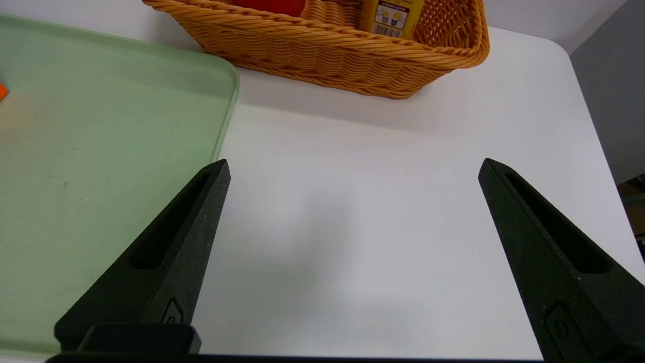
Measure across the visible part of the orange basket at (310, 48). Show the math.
Actual size ≈ 26.1 cm
Opposite edges: (203, 49), (489, 49)
Size in pixels = 489 - 203 = 286 px
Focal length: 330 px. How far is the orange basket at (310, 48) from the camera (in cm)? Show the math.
Depth = focal length · actual size / size in pixels = 330 · 26.1 / 286 = 30.1 cm
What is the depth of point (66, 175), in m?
0.254
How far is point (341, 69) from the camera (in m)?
0.312
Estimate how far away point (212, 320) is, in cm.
22.5
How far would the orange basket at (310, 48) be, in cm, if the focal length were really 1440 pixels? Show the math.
Depth = focal length · actual size / size in pixels = 1440 · 26.1 / 286 = 131.4 cm
